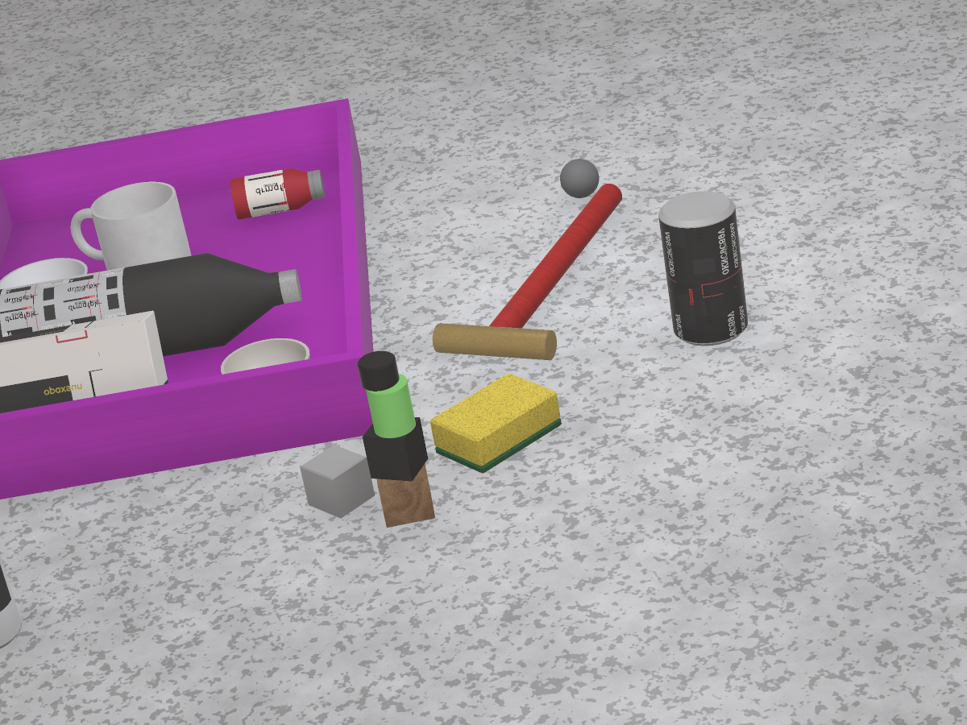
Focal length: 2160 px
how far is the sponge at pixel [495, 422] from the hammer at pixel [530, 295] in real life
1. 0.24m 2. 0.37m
1
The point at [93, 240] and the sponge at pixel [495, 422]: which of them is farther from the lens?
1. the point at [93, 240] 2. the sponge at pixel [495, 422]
1
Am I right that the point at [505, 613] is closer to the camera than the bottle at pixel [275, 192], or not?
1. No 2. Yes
2
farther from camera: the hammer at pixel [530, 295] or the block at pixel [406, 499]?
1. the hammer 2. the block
1
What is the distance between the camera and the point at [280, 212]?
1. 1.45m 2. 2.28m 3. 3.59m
2
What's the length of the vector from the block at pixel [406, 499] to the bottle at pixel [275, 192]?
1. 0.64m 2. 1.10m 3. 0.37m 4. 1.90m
1
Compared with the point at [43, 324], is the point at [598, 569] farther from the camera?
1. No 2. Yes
1
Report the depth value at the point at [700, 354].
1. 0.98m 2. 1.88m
2
